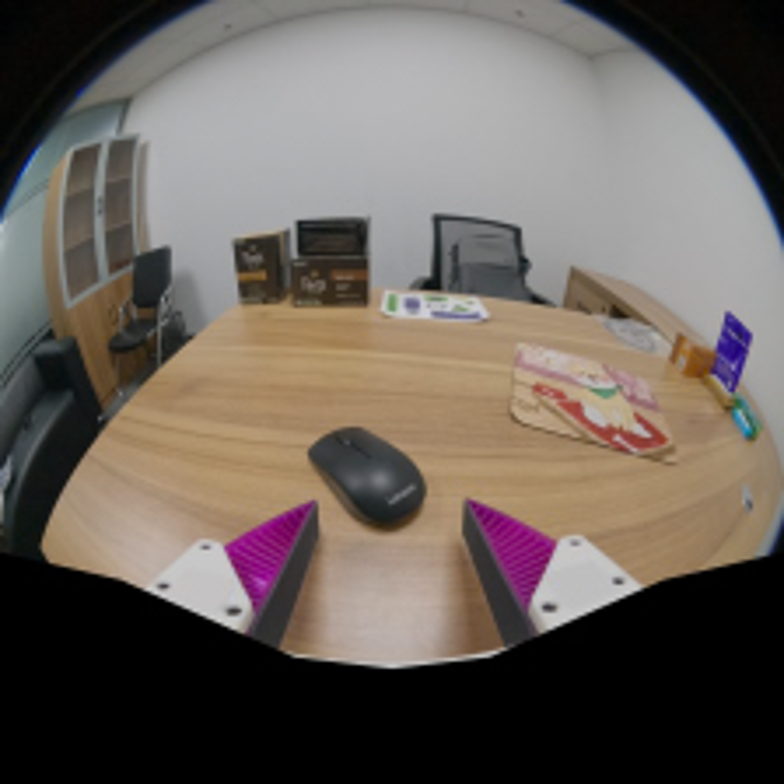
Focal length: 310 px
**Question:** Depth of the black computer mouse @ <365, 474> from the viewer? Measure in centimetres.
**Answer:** 22.0cm.

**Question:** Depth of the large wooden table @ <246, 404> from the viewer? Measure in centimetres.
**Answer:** 32.2cm.

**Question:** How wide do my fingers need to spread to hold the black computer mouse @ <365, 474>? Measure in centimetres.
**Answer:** 6.0cm.

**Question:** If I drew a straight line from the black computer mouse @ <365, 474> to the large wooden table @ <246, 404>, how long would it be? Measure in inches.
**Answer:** 7.2in.

